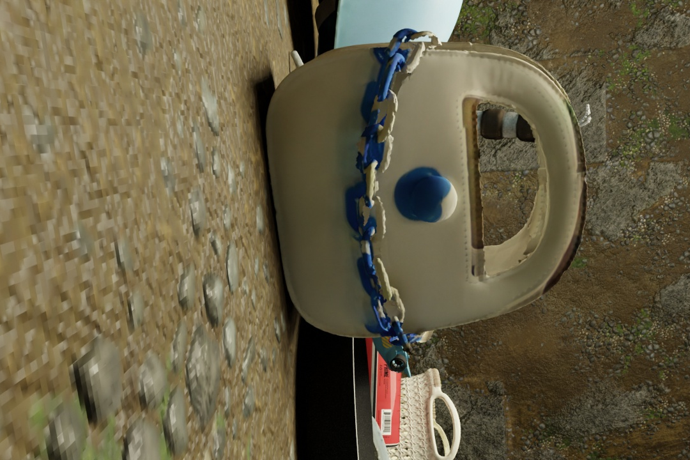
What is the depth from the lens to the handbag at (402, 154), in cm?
37.4
